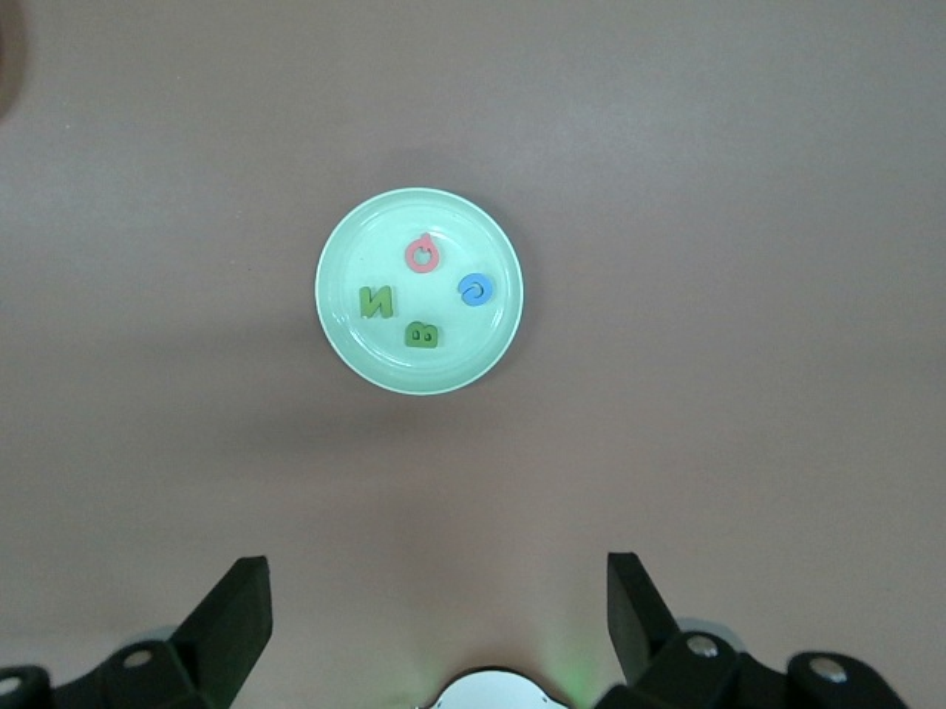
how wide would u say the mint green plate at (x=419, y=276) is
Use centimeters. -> 19.7 centimeters
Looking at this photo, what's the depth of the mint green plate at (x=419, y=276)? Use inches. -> 22.1 inches
